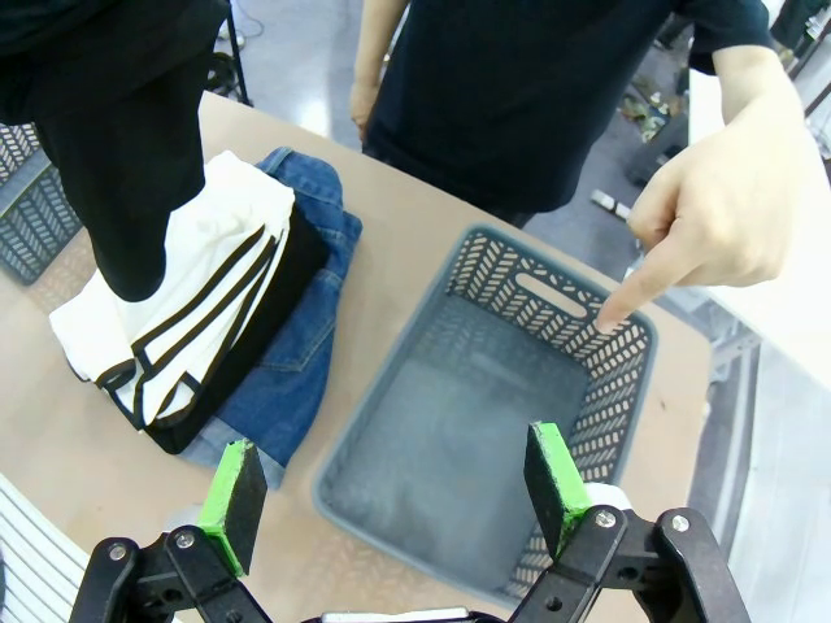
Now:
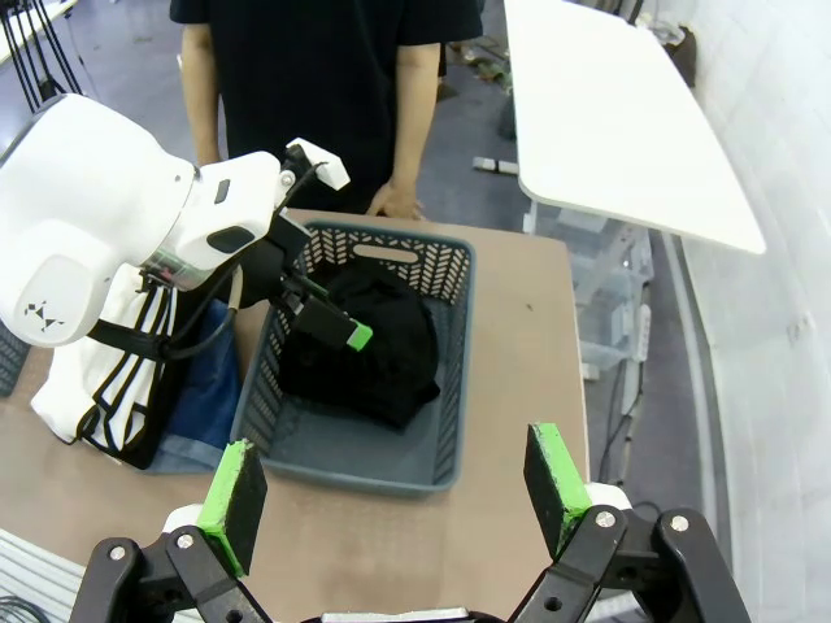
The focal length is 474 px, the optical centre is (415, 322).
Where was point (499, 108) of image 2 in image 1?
[632, 149]
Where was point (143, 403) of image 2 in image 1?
[197, 376]
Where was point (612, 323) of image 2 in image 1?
hidden
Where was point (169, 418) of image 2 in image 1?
[223, 402]
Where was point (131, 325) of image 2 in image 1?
[214, 266]
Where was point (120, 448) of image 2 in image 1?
[148, 421]
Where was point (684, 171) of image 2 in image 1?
[821, 303]
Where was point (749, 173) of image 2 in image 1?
out of view
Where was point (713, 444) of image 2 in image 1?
hidden
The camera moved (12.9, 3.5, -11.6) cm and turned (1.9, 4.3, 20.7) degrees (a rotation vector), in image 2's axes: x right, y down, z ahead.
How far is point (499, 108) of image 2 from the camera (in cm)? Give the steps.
Same point in image 1: (632, 149)
Lens distortion: too large to triangulate
Depth ~ 239.1 cm
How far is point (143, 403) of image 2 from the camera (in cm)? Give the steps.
Same point in image 1: (197, 376)
Lens distortion: too large to triangulate
Depth ~ 48.1 cm
